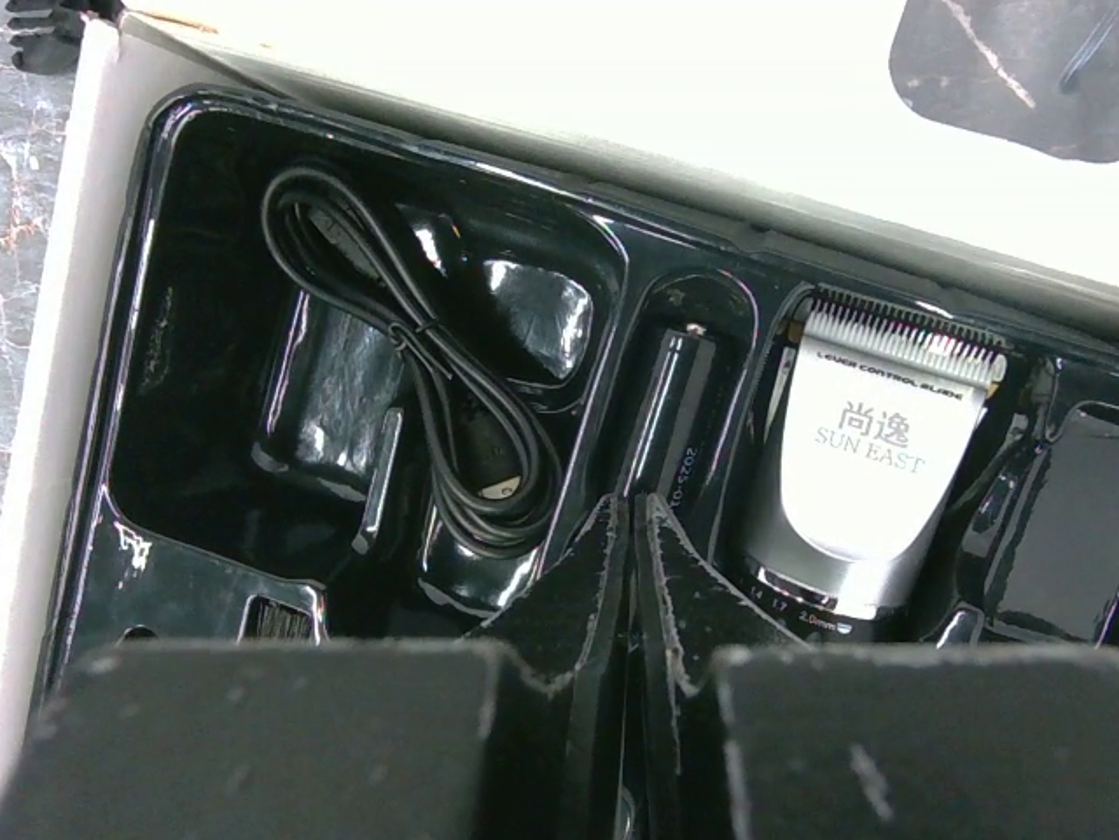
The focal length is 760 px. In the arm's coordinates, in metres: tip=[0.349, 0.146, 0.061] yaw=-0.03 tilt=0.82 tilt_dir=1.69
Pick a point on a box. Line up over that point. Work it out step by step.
Box: at (35, 454)
Spot straight below the gripper: (634, 509)
Error right in the picture ≈ -0.128 m
Error up in the picture ≈ 0.010 m
Picture right, in the arm's axes = (cos(yaw), sin(yaw)) = (cos(-0.03), sin(-0.03)) = (1.000, -0.030)
Picture up, in the arm's axes = (-sin(yaw), cos(yaw)) = (0.030, 1.000)
Move = error right × picture right + error up × picture up = -0.128 × (1.000, -0.030) + 0.010 × (0.030, 1.000) = (-0.128, 0.014) m
Target = tip + move = (0.349, 0.146) + (-0.128, 0.014) = (0.221, 0.160) m
Length of the move = √((-0.128)² + 0.014²) = 0.129 m
Lined up before the move (within 0.02 m)? 0.129 ≥ 0.02, so no
